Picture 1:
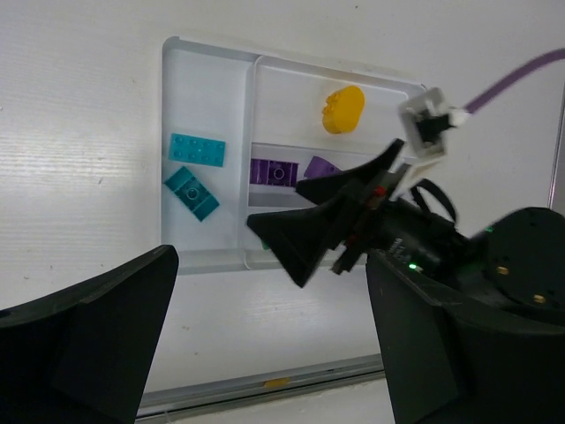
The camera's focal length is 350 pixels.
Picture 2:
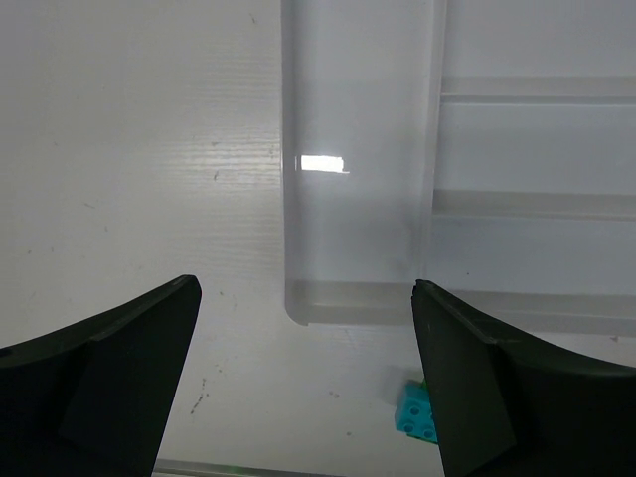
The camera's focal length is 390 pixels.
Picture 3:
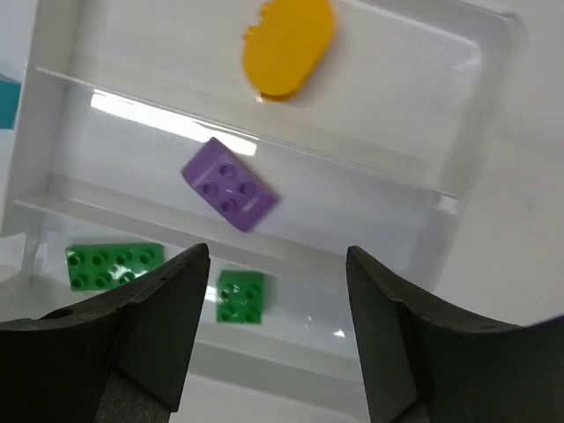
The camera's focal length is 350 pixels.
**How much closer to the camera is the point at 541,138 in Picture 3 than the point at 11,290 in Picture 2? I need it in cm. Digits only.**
11.7

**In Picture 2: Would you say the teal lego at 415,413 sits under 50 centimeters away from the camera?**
yes

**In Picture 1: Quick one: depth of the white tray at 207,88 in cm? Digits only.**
42.3

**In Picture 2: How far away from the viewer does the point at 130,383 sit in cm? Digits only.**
9.8

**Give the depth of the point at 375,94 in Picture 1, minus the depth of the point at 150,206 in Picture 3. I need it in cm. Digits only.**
27.3

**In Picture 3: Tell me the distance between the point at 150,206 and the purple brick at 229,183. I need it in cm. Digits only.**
6.4

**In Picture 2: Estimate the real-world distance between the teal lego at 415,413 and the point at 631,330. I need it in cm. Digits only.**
18.1

